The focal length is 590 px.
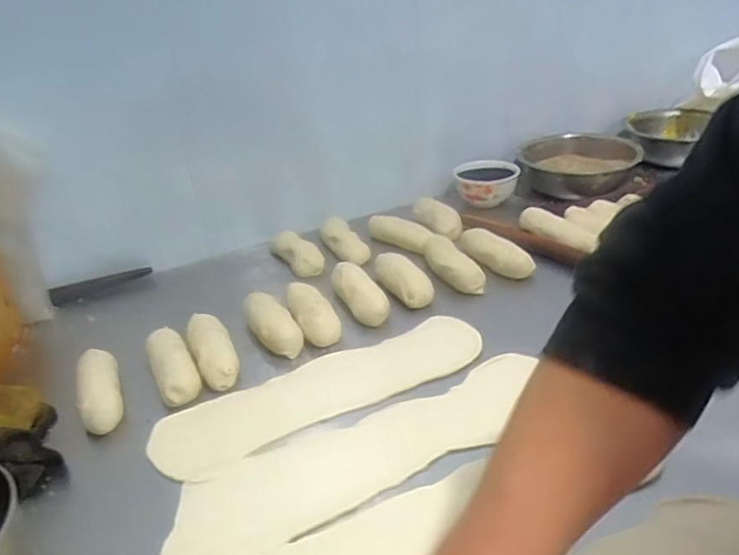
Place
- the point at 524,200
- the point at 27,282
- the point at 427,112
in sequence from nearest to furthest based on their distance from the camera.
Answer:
the point at 27,282
the point at 524,200
the point at 427,112

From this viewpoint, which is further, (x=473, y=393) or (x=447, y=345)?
(x=447, y=345)

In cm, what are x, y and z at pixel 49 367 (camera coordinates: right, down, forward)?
(-43.7, 12.2, 77.9)

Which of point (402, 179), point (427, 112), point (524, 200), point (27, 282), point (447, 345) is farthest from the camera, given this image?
point (402, 179)

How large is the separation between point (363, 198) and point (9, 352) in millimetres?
831

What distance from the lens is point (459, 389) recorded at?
62.4cm

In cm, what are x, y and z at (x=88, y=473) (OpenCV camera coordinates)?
(-27.8, 19.4, 56.6)

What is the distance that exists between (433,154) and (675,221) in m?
1.102

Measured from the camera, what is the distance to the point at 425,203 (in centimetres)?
100.8

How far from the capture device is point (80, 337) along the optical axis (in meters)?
0.788

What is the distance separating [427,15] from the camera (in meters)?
1.011

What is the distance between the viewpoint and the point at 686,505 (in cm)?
48.1

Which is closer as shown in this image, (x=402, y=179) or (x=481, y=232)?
(x=481, y=232)

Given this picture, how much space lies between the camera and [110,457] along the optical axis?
58.4 cm

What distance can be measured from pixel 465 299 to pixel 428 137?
2.166ft

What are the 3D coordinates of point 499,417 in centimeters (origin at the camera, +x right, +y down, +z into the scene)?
(12.8, 13.8, 58.5)

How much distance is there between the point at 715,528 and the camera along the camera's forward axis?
17.97 inches

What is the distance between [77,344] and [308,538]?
489mm

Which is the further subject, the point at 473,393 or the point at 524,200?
the point at 524,200

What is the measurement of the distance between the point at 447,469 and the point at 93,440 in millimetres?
352

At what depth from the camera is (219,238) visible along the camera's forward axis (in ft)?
3.770

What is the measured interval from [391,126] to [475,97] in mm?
241

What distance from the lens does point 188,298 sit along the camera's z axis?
877 mm
